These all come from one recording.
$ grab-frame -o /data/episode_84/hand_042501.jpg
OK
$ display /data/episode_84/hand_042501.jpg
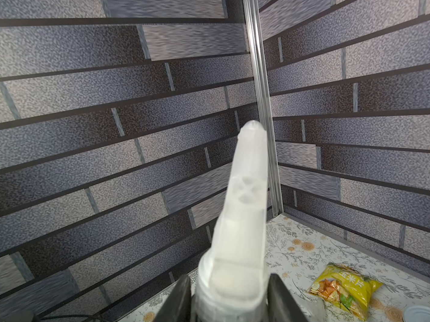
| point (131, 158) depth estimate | 0.593 m |
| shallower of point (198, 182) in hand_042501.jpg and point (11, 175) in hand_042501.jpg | point (11, 175) in hand_042501.jpg |
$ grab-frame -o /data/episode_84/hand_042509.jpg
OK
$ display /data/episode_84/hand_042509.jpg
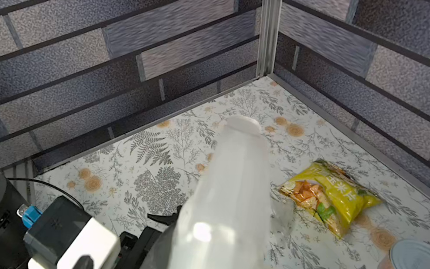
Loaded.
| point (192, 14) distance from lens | 0.706 m |
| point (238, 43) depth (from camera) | 0.853 m |
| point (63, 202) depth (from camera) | 0.163 m |
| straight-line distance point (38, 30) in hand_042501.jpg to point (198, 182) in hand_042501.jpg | 0.517 m |
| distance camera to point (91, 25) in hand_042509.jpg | 0.572 m |
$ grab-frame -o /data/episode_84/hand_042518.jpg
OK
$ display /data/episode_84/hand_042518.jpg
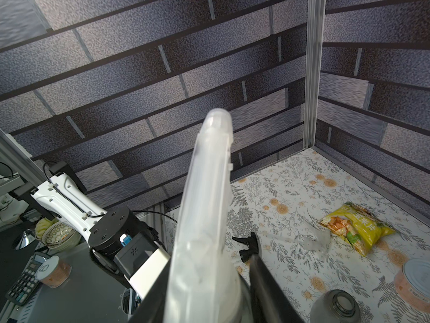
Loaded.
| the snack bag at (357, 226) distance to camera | 0.486 m |
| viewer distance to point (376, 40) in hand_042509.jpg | 0.655 m |
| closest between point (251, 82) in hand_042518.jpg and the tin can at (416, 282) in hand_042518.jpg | the tin can at (416, 282) in hand_042518.jpg |
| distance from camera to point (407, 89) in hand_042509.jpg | 0.652 m |
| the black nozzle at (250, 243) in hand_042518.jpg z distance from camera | 0.545 m |
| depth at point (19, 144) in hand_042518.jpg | 0.529 m |
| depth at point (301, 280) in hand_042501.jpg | 0.543 m |
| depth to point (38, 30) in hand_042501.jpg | 0.473 m |
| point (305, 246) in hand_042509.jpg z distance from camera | 0.585 m |
